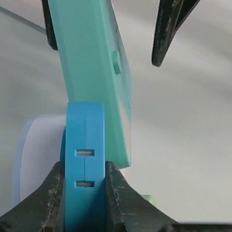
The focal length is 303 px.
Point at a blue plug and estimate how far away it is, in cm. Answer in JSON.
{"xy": [86, 171], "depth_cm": 12.5}
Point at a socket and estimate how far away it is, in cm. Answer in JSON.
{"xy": [91, 47], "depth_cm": 16.8}
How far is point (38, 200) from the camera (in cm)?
9.5
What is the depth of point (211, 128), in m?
0.385
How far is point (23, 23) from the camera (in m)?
0.386
